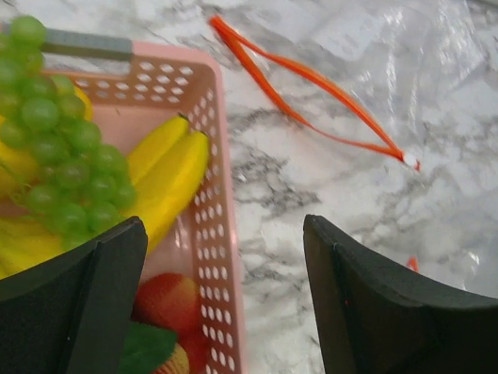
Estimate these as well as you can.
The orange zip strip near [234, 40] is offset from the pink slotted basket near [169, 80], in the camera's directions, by 4.9 cm right, 6.6 cm up and 9.3 cm forward.
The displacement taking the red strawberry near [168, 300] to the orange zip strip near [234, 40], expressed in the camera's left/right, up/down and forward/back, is 3.9 cm right, 21.9 cm up and 15.3 cm forward.
